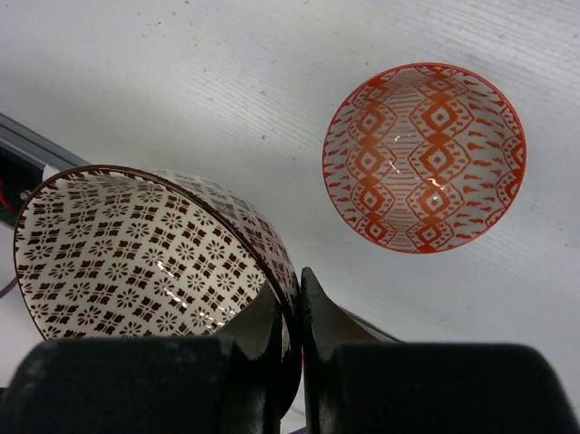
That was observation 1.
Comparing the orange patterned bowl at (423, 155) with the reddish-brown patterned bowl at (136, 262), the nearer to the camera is the reddish-brown patterned bowl.
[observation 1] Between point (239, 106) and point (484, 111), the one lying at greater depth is point (239, 106).
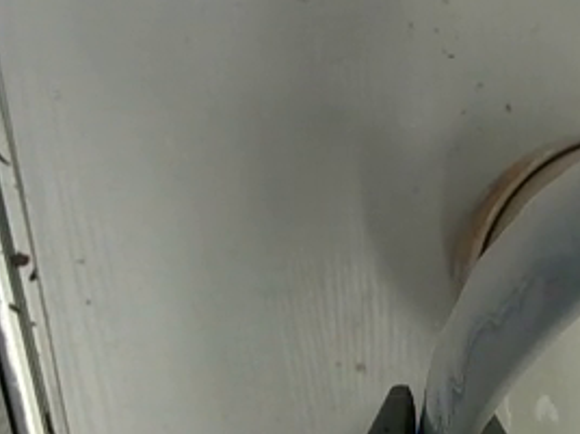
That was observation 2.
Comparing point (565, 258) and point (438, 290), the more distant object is point (438, 290).
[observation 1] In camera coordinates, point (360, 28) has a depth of 24.7cm.
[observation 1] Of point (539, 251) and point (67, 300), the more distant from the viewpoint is point (539, 251).
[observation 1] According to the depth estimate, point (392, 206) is 26.2cm from the camera.
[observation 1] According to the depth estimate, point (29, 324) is 52.5cm from the camera.
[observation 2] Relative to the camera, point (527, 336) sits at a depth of 10.1cm.
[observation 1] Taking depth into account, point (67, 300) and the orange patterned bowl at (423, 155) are 23.0cm apart.
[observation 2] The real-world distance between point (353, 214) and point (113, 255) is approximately 9.1cm.
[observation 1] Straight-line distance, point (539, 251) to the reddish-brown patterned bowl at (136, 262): 27.0cm.
